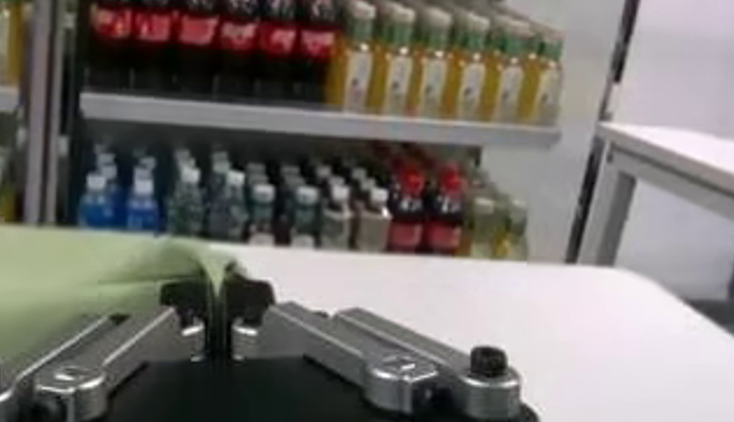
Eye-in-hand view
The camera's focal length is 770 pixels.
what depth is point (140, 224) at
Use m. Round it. 1.3 m from the camera.
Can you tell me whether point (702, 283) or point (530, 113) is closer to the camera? point (530, 113)
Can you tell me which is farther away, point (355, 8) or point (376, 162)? That would be point (376, 162).
